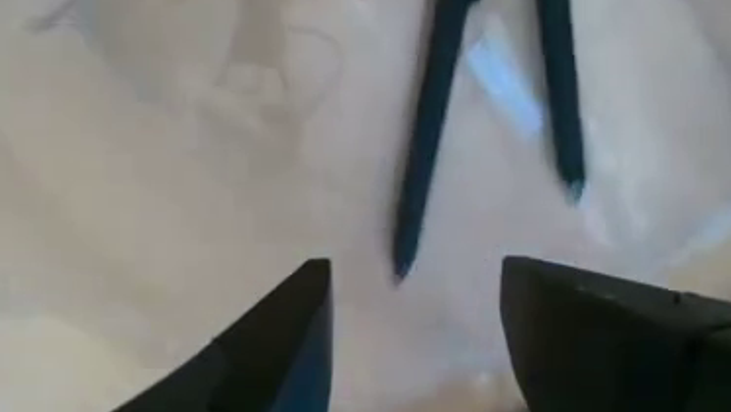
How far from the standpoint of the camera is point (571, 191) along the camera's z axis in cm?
22.4

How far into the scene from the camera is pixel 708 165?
225 mm

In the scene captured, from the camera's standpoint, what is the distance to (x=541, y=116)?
0.206 metres

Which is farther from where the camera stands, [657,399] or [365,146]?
[365,146]

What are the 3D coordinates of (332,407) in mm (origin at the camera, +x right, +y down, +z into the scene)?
(-14, 85, 273)

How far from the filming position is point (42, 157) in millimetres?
198

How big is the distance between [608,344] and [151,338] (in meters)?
0.204

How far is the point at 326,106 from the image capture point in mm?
198

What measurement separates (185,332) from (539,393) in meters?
0.179

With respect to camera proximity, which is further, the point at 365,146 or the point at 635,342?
the point at 365,146

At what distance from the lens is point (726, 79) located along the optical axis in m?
0.207

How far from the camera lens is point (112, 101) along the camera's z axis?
190 mm

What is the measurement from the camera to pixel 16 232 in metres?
0.211

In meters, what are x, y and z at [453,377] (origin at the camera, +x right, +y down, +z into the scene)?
(0.037, 0.072, 0.271)

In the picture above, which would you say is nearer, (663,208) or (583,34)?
(583,34)

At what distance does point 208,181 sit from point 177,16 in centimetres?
5.5

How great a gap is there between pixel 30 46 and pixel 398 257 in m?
0.138

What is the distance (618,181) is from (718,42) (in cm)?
5.4

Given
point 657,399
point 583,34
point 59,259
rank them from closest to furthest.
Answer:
point 657,399
point 583,34
point 59,259

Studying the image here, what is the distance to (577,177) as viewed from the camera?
22.0 cm

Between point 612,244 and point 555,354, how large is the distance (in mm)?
168

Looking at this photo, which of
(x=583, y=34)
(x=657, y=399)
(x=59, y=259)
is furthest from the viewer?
(x=59, y=259)

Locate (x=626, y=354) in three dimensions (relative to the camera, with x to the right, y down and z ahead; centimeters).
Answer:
(2.9, 1.6, 7.1)
